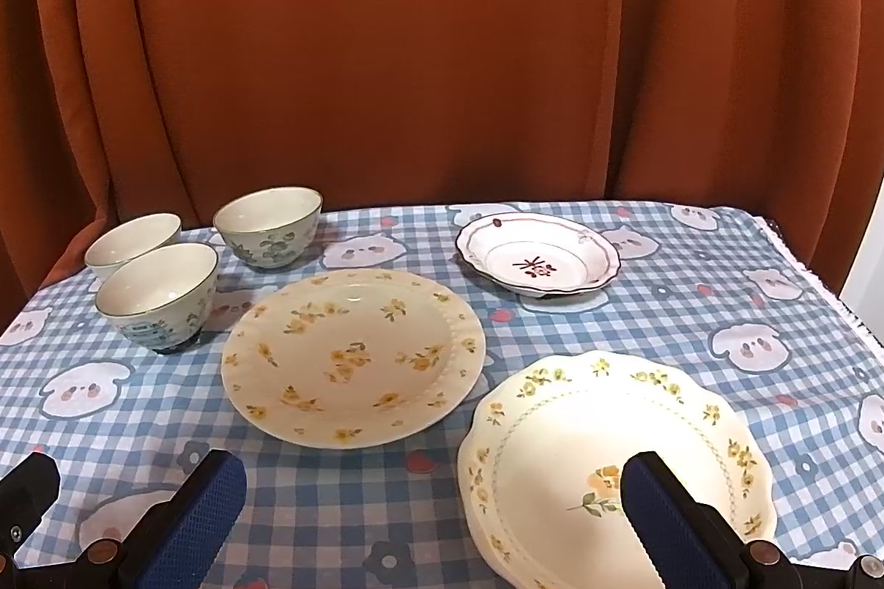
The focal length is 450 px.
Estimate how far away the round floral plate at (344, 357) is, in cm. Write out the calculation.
Actual size ≈ 19.8 cm
Edges: (223, 378), (484, 339)
Size in pixels = √((484 − 223)² + (378 − 339)²) = 264 px
Distance from the camera = focal length × actual size / size in pixels = 450 × 19.8 / 264 = 33.8 cm
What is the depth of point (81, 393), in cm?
32.7
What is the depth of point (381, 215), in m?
0.59
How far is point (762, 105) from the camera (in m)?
0.52
